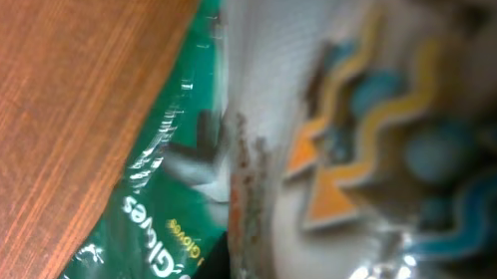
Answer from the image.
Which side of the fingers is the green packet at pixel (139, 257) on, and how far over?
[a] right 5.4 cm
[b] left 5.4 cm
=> b
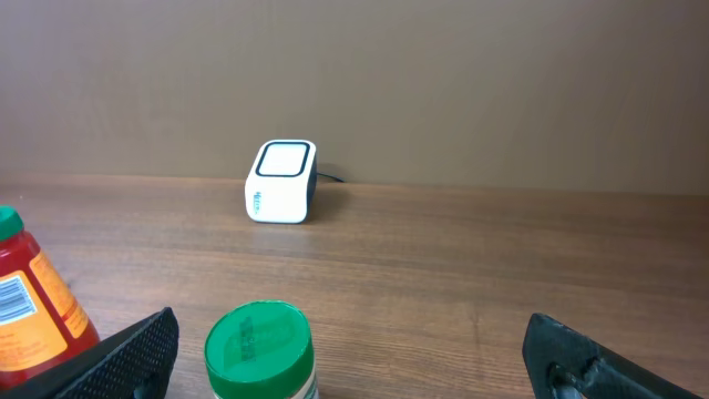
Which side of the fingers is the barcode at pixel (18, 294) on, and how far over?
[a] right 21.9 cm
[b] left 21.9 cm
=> b
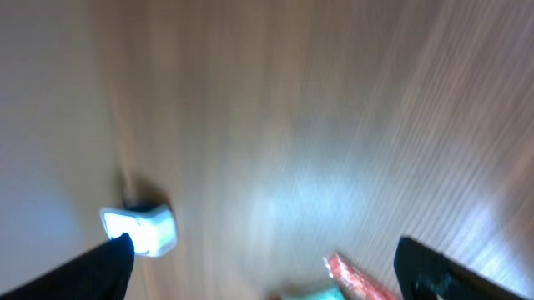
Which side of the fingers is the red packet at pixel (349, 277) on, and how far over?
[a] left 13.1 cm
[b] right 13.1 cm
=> b
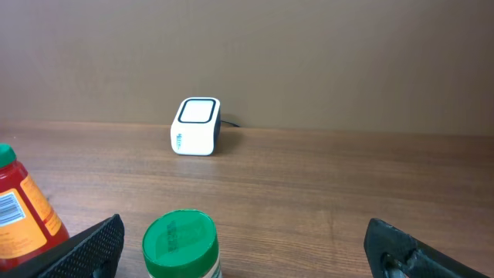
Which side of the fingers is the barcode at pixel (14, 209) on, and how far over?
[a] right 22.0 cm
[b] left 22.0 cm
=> b
